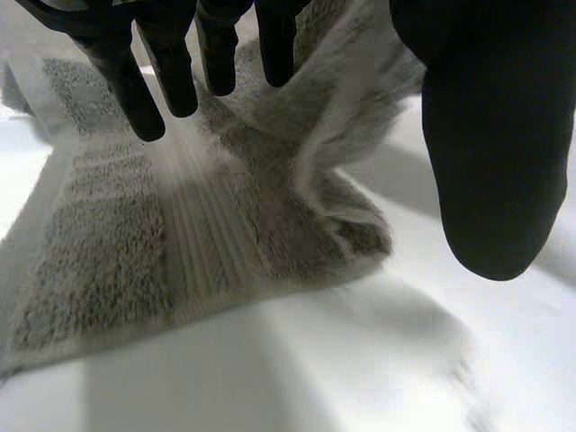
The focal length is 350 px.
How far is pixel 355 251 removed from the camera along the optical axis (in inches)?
7.09

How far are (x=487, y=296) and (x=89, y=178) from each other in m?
0.23

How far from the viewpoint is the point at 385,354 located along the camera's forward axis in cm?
14.1

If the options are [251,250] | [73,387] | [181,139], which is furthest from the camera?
[181,139]

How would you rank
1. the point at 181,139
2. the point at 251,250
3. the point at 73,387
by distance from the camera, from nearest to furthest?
1. the point at 73,387
2. the point at 251,250
3. the point at 181,139

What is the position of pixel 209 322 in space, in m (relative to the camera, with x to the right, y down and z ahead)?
(-0.032, 0.042, 0.143)

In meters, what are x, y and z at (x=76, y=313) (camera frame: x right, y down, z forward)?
(-0.085, 0.038, 0.141)

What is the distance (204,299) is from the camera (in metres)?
0.15

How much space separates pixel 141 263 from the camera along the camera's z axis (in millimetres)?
162

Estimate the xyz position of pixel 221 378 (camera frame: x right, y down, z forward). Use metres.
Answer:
(-0.024, 0.058, 0.128)

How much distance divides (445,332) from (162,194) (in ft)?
0.53

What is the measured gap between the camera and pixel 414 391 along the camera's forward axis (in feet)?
0.43

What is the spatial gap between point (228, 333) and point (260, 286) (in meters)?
0.03

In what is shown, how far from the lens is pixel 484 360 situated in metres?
0.14

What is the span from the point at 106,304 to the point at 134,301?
0.036 feet

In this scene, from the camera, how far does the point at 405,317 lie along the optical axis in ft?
0.51

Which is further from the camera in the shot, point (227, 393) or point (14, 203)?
point (14, 203)

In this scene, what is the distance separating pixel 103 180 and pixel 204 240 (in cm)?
8.6

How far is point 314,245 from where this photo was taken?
17.9cm

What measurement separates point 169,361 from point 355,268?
9.2 cm

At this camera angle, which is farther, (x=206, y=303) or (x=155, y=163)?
(x=155, y=163)

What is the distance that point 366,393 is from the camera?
0.13 metres
